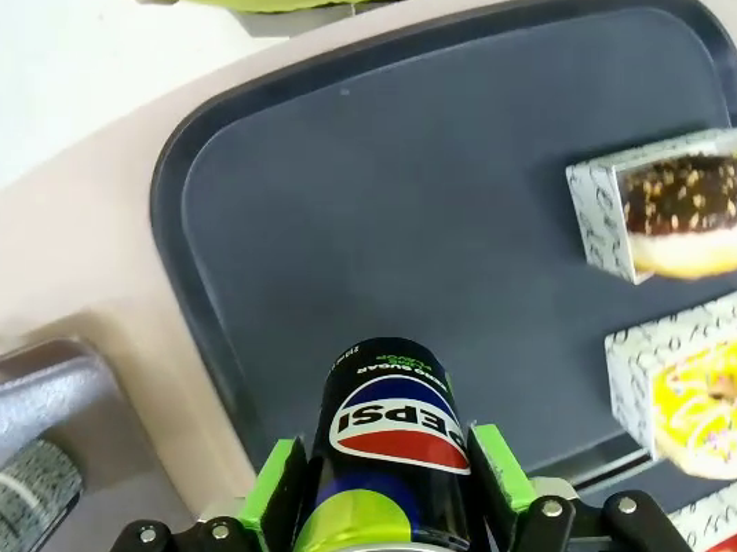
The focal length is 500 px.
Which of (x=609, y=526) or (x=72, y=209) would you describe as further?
(x=72, y=209)

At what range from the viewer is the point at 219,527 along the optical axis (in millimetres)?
93

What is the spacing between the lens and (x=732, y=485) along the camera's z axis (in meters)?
0.281

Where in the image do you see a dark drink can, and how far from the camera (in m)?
(394, 438), 0.123 m

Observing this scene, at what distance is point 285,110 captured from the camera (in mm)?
234

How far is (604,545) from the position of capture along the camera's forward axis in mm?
84

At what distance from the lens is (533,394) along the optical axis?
10.36 inches

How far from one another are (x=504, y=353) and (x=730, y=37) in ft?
0.758

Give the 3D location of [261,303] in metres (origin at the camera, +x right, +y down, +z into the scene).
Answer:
(-0.055, 0.014, 0.252)

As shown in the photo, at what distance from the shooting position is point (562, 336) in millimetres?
256

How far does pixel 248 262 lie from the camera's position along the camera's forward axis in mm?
248

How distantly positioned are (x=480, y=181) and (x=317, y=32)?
111 mm

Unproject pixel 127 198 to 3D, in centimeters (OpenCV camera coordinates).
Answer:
(-12.9, -4.3, 24.4)

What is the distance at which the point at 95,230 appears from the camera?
24.6 centimetres

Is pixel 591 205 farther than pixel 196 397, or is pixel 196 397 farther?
pixel 196 397

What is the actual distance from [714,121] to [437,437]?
24.9cm

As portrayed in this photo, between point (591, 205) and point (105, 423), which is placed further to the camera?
point (105, 423)

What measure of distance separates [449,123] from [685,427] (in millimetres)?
187
